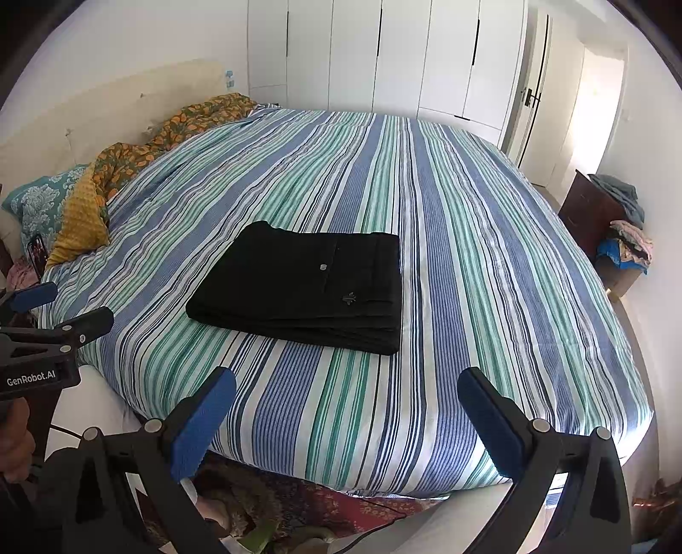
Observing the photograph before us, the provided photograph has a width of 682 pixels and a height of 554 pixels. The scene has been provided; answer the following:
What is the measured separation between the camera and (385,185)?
0.666 m

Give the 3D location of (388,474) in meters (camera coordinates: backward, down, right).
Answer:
(-0.248, 0.210, 0.049)

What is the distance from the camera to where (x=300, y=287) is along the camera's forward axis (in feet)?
1.226

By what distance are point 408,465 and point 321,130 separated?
1283mm

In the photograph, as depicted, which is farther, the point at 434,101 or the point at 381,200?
the point at 434,101

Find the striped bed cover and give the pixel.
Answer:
(469,264)

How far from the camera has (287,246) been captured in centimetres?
44.4

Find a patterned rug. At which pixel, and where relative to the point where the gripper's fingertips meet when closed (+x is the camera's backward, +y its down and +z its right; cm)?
(324,507), offset (-40.2, 54.1, -5.9)

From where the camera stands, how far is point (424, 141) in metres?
1.019

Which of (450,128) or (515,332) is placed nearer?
(515,332)

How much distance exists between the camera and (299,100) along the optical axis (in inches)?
74.61

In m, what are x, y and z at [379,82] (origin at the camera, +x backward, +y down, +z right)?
(-1.670, -1.775, 0.285)

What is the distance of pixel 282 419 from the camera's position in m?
0.264

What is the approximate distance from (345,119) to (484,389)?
5.008ft

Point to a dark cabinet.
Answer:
[590, 217]

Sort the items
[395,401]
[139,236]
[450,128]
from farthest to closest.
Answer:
[450,128] > [139,236] > [395,401]

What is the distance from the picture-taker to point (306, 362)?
0.329 meters

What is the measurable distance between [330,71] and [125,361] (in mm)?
2431

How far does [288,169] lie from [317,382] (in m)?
0.657

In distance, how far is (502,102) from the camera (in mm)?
1498
